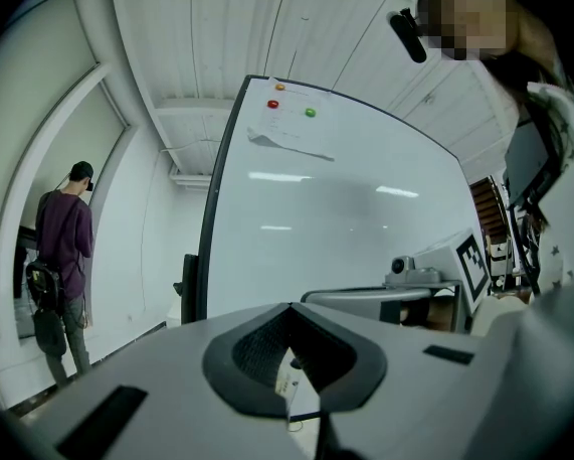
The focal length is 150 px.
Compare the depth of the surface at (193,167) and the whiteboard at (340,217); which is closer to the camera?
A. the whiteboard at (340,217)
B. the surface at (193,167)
A
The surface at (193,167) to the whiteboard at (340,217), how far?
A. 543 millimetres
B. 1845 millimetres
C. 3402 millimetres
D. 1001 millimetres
C
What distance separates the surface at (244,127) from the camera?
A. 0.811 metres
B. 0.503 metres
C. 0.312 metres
C
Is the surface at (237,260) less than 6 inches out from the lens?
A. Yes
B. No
B
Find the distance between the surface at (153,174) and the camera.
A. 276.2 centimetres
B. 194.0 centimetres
B
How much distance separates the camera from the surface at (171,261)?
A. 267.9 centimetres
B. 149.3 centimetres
A
